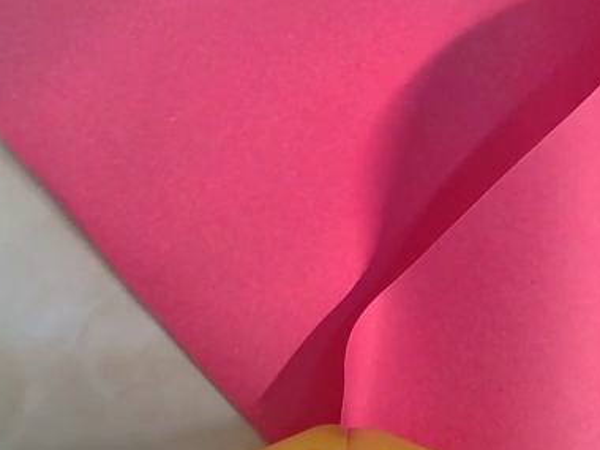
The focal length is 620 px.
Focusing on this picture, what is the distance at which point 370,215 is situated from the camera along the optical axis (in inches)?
4.07

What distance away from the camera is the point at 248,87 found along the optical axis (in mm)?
100

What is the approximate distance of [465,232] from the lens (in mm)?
105

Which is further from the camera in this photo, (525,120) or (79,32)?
(525,120)

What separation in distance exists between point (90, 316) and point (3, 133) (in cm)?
2.8

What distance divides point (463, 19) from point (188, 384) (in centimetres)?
8.1

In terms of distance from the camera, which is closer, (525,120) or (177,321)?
(177,321)

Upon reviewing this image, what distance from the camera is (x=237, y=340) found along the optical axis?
3.70 inches

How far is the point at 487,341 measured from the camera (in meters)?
0.10

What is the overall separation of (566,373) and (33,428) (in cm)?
8.3

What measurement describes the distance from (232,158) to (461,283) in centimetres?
4.3

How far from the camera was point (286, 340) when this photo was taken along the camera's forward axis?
0.314 ft

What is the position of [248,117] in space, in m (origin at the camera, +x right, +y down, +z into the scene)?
(-0.008, -0.017, 0.099)

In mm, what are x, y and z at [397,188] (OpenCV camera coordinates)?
(17, -6, 106)

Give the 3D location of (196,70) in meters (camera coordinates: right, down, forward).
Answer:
(-0.016, -0.024, 0.098)

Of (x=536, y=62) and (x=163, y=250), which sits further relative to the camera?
(x=536, y=62)

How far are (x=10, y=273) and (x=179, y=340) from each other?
0.03 m

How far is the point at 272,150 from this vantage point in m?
0.10

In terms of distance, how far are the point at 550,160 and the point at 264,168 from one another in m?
0.05

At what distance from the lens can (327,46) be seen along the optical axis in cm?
10.6

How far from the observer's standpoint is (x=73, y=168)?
9.1 cm
